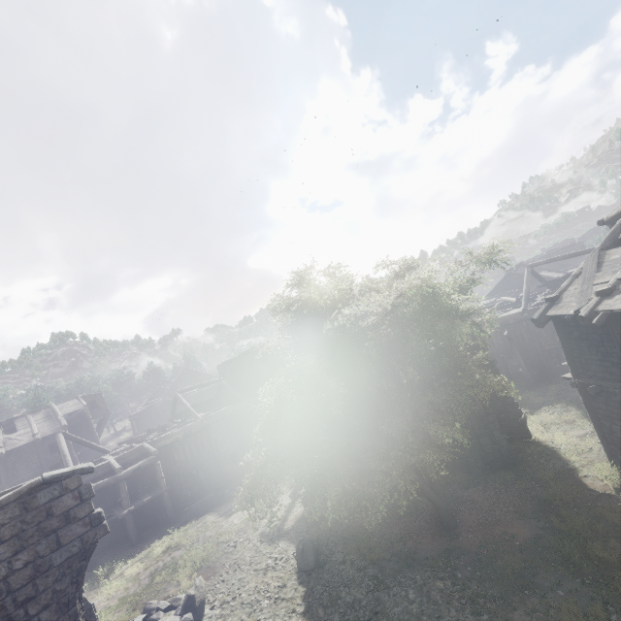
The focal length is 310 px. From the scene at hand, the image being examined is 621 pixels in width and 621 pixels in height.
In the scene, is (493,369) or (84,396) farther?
(84,396)

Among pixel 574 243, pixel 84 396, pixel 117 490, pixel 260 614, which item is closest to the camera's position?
pixel 260 614

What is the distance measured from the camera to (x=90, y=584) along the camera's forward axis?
52.5ft

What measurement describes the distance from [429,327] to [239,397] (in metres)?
25.7

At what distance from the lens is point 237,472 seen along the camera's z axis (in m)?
27.2

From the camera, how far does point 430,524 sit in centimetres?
1258

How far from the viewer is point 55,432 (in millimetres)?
31109

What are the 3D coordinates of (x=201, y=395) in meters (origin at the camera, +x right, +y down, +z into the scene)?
(-15.97, 12.42, 45.44)

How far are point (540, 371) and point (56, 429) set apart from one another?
44839mm

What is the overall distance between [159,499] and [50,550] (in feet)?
54.9

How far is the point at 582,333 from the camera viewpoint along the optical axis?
37.3 feet

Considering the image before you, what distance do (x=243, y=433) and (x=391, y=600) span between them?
2108cm

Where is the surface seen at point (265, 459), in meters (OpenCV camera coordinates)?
(-1.44, 4.76, 9.93)

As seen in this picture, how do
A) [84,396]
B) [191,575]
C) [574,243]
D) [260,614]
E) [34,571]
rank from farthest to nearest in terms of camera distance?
[574,243], [84,396], [191,575], [260,614], [34,571]

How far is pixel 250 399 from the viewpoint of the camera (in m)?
30.3

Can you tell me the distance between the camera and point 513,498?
12570 mm

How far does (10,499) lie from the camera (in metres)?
8.54

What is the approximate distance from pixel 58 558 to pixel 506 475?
1684 cm

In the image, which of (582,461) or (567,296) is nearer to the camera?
(567,296)

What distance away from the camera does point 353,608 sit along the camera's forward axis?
32.3 feet

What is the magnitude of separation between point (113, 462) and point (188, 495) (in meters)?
6.30

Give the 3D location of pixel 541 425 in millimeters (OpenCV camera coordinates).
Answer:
(13532, 6723, 18156)

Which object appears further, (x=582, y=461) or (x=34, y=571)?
(x=582, y=461)
